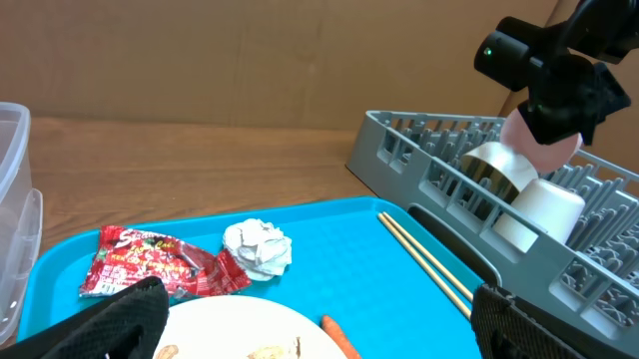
Operator: Am I, at my fingertips, closer than 0.3 m to the red snack wrapper near (138, 254)?
a. No b. Yes
Robot: b
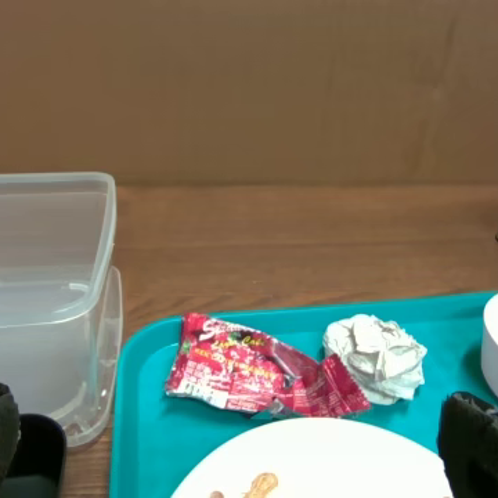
Operator: Am I, at my fingertips, closer than 0.5 m to the red snack wrapper near (238, 371)?
a. No b. Yes
Robot: b
